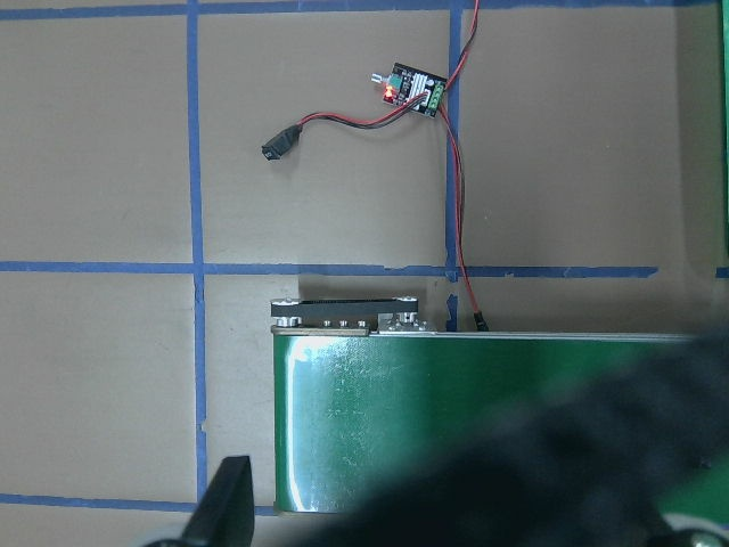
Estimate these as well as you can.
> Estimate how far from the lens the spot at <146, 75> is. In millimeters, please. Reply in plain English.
It's 495 millimeters away.
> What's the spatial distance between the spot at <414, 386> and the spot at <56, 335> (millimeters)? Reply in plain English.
I'd say 359 millimeters.
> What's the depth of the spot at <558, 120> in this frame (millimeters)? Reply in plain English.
The spot at <558, 120> sits about 474 millimeters away.
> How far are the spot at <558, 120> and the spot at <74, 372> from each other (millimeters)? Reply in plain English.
That's roughly 520 millimeters.
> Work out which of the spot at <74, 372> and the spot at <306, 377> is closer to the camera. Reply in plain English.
The spot at <306, 377> is closest.
